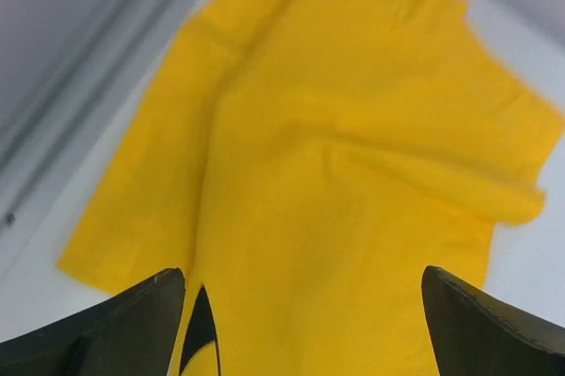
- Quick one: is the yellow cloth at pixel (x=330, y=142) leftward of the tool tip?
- No
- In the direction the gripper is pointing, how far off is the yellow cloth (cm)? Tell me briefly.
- About 16.1 centimeters, forward only.
